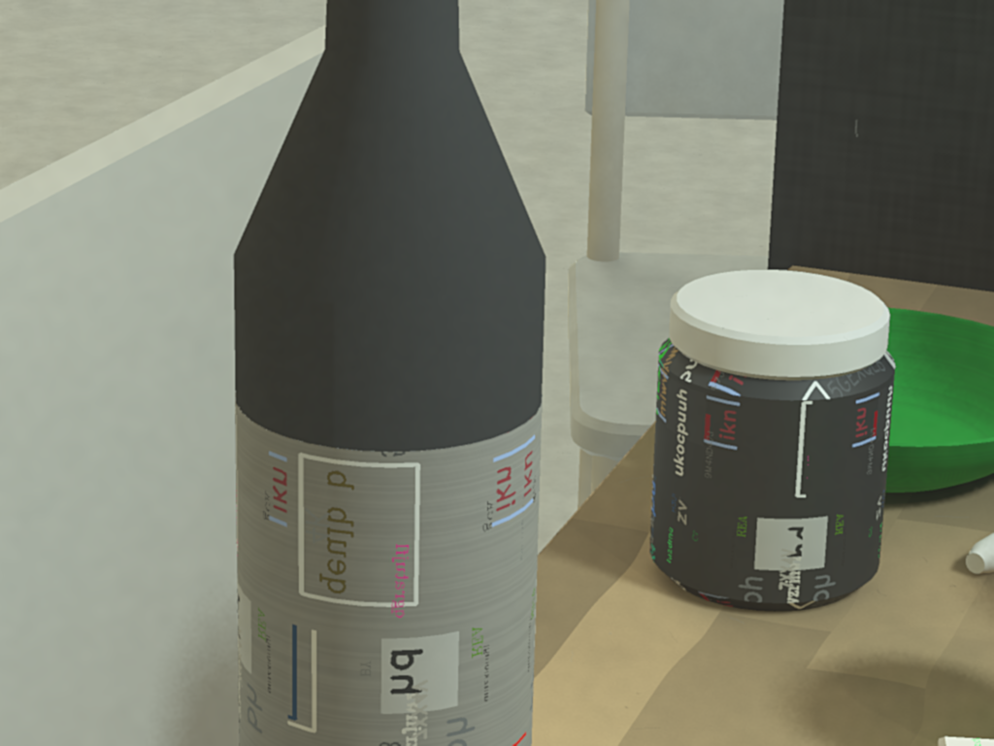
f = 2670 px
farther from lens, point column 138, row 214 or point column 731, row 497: point column 138, row 214
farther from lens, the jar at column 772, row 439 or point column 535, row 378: the jar at column 772, row 439
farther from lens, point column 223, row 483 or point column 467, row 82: point column 223, row 483
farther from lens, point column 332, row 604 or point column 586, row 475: point column 586, row 475
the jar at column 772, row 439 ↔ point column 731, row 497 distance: 0.025 metres
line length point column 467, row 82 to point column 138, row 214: 0.409 metres
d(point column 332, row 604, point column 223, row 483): 0.491 metres
